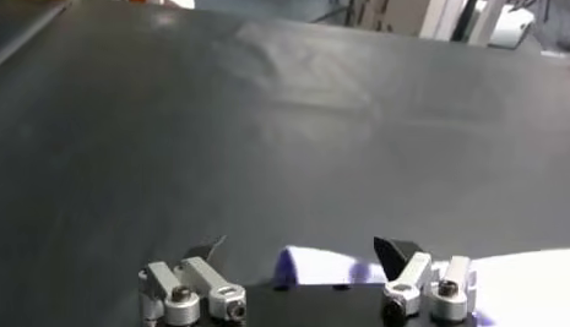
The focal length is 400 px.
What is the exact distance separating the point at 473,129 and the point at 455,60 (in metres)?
0.156

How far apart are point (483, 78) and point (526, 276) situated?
0.996 ft

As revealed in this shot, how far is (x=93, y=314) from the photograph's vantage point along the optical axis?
21.2 cm

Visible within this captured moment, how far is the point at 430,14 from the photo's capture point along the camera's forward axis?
4.061ft

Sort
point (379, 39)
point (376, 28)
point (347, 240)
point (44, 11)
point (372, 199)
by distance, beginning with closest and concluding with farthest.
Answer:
point (347, 240) → point (372, 199) → point (44, 11) → point (379, 39) → point (376, 28)

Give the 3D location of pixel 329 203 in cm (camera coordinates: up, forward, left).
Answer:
(-2.9, 29.6, -3.2)

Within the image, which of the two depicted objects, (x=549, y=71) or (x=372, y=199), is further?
(x=549, y=71)

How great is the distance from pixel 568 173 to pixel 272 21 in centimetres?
37.7

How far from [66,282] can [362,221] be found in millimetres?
189

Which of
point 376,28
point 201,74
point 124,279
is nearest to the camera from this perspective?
point 124,279

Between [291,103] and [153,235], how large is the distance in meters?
0.192

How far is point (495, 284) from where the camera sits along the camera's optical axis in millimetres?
265

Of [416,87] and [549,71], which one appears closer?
[416,87]

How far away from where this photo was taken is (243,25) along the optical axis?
50.6 centimetres

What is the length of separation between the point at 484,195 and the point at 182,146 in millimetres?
249

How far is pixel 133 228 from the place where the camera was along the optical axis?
0.839 ft

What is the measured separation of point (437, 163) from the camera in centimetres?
35.0

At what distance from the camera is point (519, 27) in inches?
104.97

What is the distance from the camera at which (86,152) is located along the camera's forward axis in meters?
0.300

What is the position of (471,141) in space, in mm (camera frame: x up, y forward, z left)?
(21, 385, -179)

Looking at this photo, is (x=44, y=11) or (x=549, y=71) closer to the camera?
(x=44, y=11)

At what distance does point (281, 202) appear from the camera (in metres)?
0.291

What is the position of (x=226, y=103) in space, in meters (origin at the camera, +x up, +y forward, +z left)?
(0.056, 0.374, 0.055)
